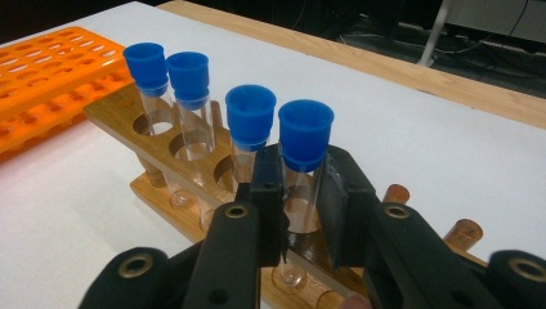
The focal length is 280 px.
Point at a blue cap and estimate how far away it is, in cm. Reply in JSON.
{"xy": [305, 116], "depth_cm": 7.4}
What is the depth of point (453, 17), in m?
1.361
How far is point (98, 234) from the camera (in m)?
0.196
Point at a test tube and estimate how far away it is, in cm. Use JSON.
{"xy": [188, 62], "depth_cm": 11.1}
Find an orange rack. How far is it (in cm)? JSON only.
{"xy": [63, 67], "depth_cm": 26.9}
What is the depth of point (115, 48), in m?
0.295
